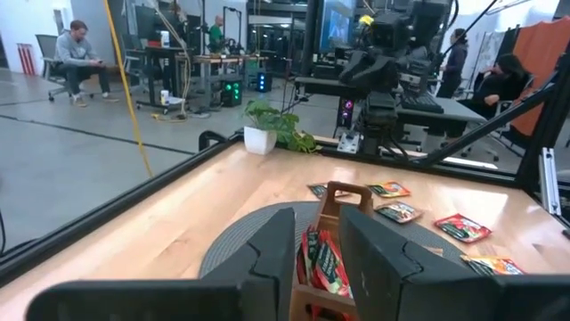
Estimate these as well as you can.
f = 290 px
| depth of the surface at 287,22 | 460 centimeters. |
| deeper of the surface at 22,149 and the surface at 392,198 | The surface at 22,149. |
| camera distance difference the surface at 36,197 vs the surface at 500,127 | 131 centimeters. |
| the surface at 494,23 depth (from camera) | 392 centimeters. |
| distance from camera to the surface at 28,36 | 469 centimeters. |
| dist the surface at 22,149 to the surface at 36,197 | 114 centimeters. |
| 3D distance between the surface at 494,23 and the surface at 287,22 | 295 centimeters. |
